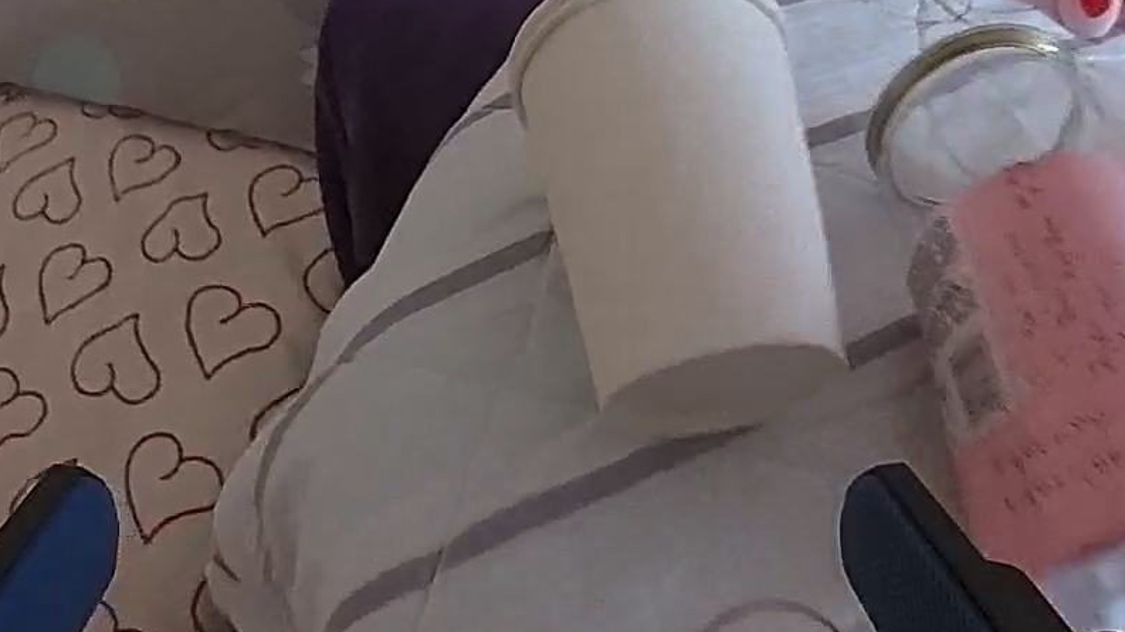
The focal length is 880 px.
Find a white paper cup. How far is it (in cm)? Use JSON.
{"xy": [678, 197], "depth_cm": 17.0}
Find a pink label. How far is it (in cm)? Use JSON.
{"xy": [1047, 311], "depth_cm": 14.7}
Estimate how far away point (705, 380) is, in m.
0.169
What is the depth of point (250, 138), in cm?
88.4
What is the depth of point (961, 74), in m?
0.195
